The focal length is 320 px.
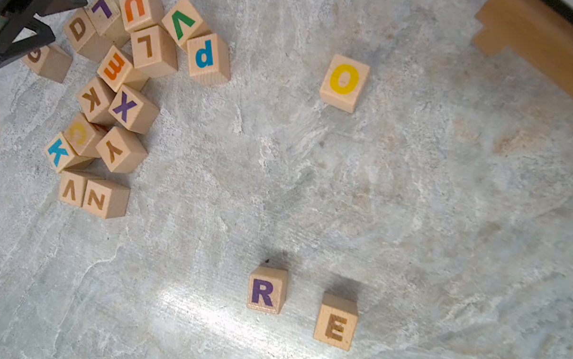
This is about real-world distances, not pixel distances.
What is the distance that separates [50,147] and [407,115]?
1.119ft

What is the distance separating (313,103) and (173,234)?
7.15 inches

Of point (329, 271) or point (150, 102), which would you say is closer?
point (329, 271)

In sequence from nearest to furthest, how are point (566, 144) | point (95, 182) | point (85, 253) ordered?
point (566, 144) → point (95, 182) → point (85, 253)

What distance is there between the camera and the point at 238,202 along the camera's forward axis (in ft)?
0.99

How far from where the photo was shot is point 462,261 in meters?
0.27

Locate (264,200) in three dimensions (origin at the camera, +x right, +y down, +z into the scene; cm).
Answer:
(-2.3, 2.0, 29.8)

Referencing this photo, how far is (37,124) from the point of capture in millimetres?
347

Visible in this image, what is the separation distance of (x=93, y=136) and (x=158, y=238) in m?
0.11

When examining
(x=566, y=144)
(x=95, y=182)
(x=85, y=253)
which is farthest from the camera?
(x=85, y=253)

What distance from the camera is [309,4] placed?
29.6 centimetres

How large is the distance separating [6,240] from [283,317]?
13.82 inches

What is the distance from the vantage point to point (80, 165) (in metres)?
0.32

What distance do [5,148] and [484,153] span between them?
1.637ft

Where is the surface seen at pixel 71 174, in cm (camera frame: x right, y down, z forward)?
(-21.8, -0.4, 30.3)

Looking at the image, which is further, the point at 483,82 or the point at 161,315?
the point at 161,315

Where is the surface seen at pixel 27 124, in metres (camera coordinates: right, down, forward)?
(-0.303, -0.060, 0.350)

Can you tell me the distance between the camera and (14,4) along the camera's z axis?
22.5cm

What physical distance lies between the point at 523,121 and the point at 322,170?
0.495 ft

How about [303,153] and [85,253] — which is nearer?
[303,153]

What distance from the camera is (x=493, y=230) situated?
0.871 feet

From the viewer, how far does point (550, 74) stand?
0.720 ft

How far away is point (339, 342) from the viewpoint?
9.98 inches
